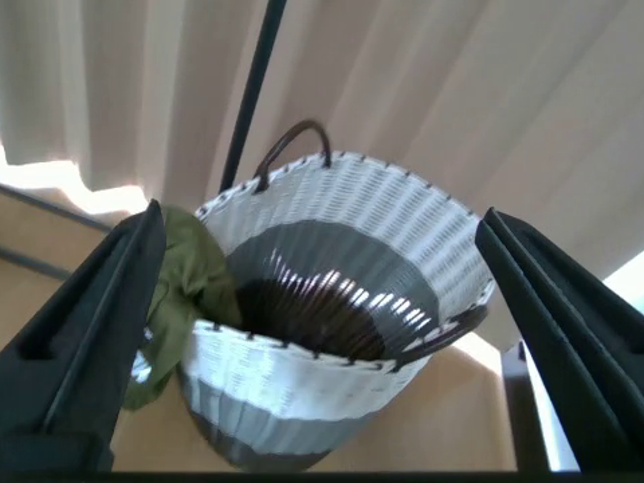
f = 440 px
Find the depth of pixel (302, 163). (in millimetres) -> 698
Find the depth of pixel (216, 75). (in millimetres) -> 803
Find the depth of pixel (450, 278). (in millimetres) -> 752
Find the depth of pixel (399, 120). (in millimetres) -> 817
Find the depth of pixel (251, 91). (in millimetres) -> 701
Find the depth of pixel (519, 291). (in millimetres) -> 165
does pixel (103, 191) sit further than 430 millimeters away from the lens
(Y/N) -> Y
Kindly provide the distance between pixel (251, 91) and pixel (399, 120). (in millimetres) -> 280
